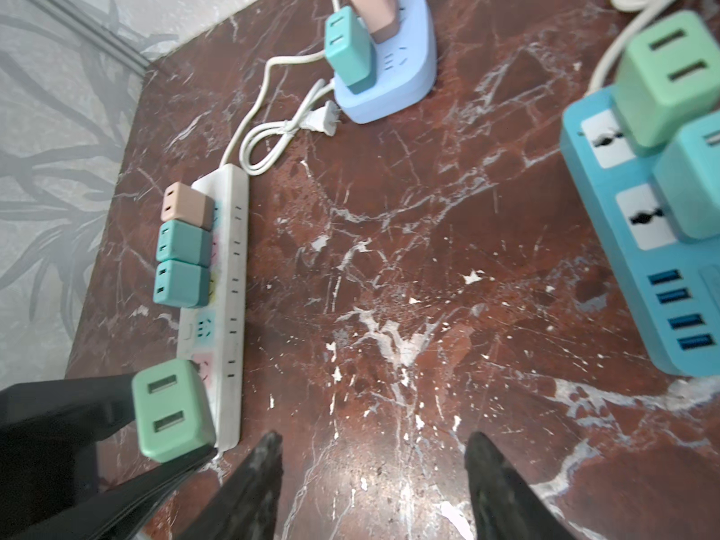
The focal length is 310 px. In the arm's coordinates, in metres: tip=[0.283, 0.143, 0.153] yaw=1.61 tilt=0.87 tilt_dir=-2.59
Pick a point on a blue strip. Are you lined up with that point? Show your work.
Blue strip: at (678, 280)
Spot straight below the gripper: (470, 396)
Gap right in the picture: about 0.115 m
Gap up in the picture: about 0.060 m
Picture right, in the arm's axes = (cos(yaw), sin(yaw)) = (cos(1.61), sin(1.61)) = (-0.039, 0.999)
Picture up, in the arm's axes = (-sin(yaw), cos(yaw)) = (-0.999, -0.039)
Move = gap right * picture right + gap up * picture up = 0.115 * (-0.039, 0.999) + 0.060 * (-0.999, -0.039) = (-0.064, 0.113) m
Goal = tip + move = (0.283, 0.143) + (-0.064, 0.113) = (0.219, 0.256) m
Length of the move = sqrt((-0.064)^2 + 0.113^2) = 0.130 m
Lined up (within 0.02 m)? 0.130 >= 0.02, so no
